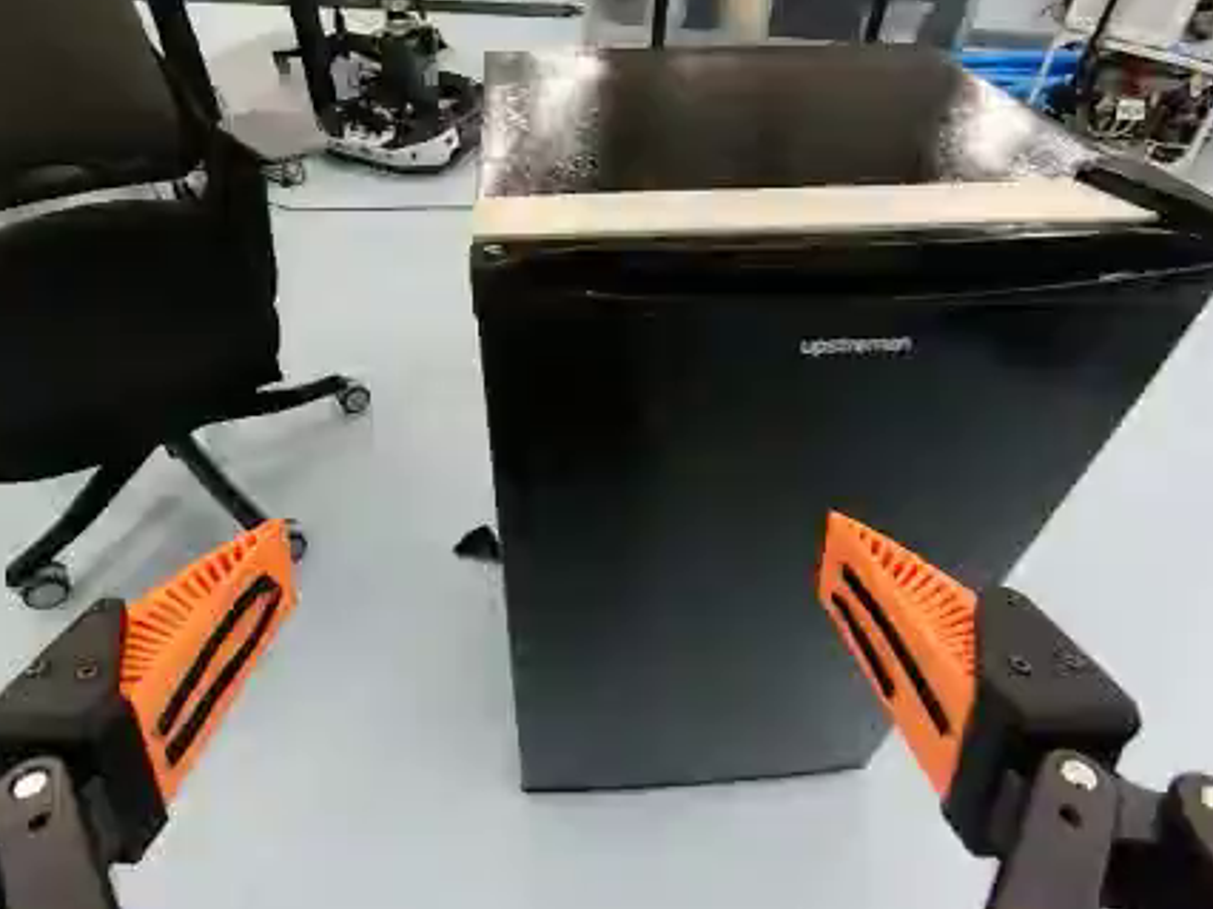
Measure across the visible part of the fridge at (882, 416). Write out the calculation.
Real span: about 44.0 cm
Opposite edges: (488, 416), (1123, 416)
Span in the image = 1123 - 488 = 635 px
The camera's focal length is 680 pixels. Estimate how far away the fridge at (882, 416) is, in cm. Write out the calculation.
Depth = focal length * real span / span in the image = 680 * 44.0 / 635 = 47.1 cm
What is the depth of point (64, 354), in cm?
83.4
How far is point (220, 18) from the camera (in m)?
3.908
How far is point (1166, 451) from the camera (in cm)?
131.4
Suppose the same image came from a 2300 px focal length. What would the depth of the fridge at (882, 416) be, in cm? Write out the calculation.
Depth = focal length * real span / span in the image = 2300 * 44.0 / 635 = 159.4 cm
